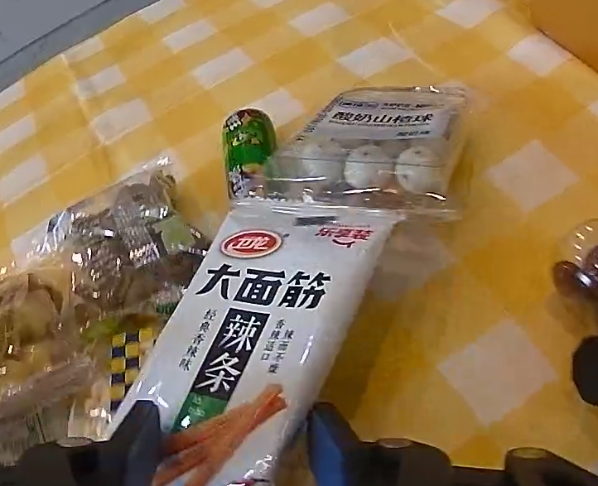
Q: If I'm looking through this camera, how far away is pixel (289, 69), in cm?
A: Roughly 30.7 centimetres.
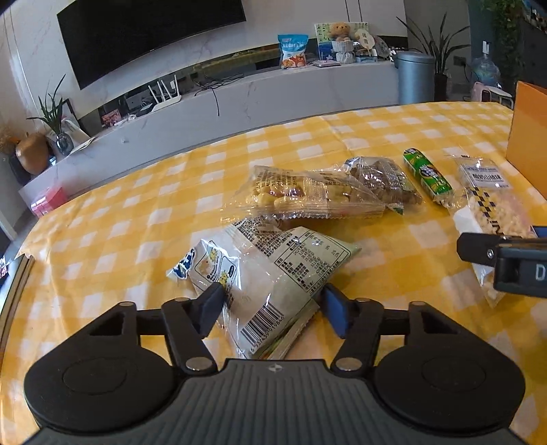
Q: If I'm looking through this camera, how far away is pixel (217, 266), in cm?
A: Roughly 15.3 centimetres.
